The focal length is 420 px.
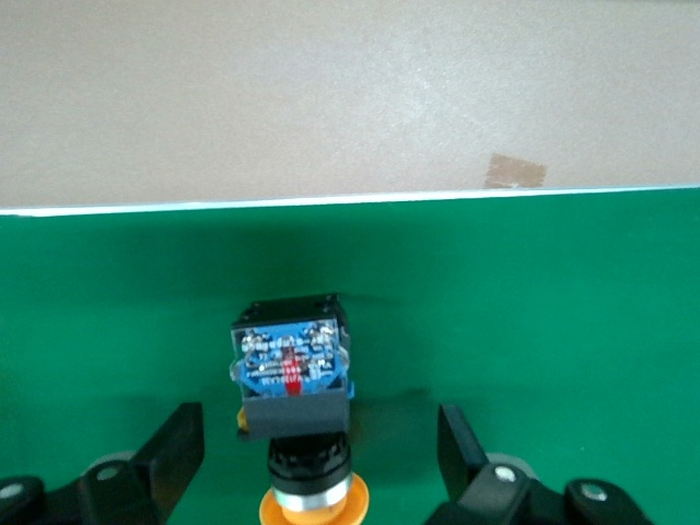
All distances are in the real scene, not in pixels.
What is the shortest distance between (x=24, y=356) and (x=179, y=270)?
0.221ft

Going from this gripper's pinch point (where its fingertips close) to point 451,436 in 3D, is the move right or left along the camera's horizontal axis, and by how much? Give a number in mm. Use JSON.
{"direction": "right", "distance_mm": 41}

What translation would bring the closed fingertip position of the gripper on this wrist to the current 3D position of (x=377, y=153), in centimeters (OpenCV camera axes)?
(2.3, -11.4, 4.5)

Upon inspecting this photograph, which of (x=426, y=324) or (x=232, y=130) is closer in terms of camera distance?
(x=426, y=324)

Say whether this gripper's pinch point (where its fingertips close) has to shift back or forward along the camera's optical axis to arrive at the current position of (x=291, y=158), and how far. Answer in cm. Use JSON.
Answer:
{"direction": "forward", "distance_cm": 4.5}

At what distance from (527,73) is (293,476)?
7.91 inches

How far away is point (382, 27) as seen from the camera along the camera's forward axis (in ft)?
0.648

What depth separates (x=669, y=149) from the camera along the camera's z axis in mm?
211

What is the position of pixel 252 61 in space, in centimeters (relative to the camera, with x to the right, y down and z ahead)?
(-4.8, -9.6, 20.0)

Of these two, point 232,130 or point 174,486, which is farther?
point 232,130

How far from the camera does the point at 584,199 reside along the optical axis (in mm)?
145

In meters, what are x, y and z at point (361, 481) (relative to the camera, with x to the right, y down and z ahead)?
(0.003, 0.073, 0.142)

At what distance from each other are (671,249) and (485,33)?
12.6cm

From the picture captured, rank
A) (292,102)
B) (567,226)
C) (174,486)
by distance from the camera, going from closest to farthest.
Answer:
1. (174,486)
2. (567,226)
3. (292,102)

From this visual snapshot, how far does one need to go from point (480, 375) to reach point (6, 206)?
0.785 ft

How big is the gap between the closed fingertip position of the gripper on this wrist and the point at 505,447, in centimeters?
7.1

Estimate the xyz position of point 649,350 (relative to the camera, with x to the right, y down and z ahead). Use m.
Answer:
(0.111, 0.032, 0.157)

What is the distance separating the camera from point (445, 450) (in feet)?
0.452

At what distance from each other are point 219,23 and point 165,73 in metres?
0.035

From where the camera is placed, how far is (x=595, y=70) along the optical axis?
0.665ft

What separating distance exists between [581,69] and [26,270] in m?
0.251

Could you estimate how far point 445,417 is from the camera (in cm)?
13.9

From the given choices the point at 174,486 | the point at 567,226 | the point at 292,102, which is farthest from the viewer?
the point at 292,102

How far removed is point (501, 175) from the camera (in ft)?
0.695

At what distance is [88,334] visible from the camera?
0.498 feet

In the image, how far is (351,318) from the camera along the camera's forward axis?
0.500ft

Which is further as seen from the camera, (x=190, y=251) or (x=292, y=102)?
(x=292, y=102)
